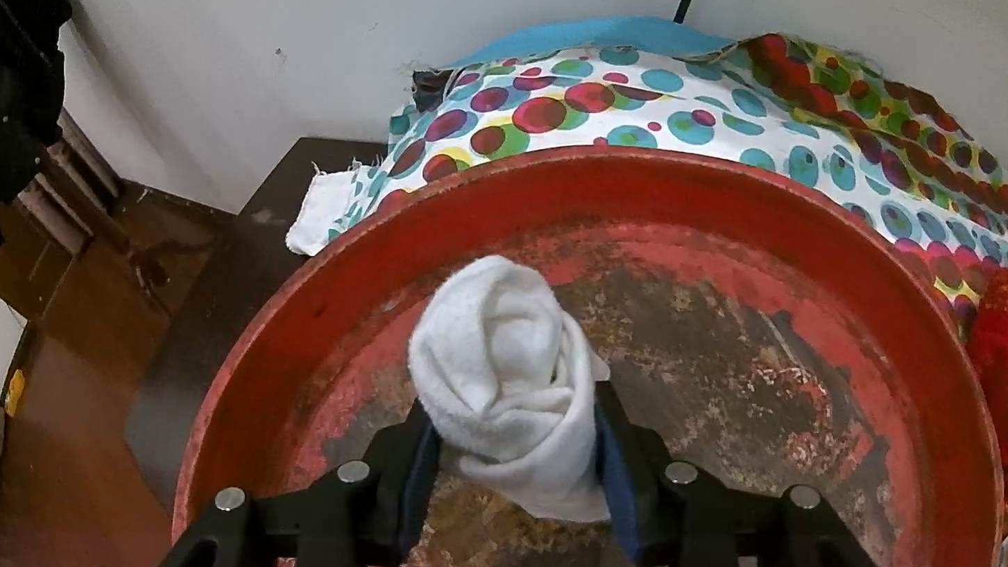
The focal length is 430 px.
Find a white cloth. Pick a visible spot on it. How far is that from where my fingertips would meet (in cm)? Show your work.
Where the fingertips would meet: at (514, 386), depth ~ 13.1 cm
White cloth: at (505, 372), depth ~ 8.6 cm
Forward = object depth - fingertip depth = 8.6 - 13.1 = -4.5 cm
Right of the fingertips ~ -0.2 cm
Down from the fingertips ~ -1.5 cm
Straight-line distance = sqrt(forward**2 + right**2 + down**2) = sqrt((-4.5)**2 + (-0.2)**2 + (-1.5)**2) = 4.7 cm
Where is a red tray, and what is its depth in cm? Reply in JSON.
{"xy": [759, 328], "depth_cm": 15.6}
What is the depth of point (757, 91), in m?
0.220
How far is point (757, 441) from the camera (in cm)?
13.2
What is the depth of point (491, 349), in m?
0.085
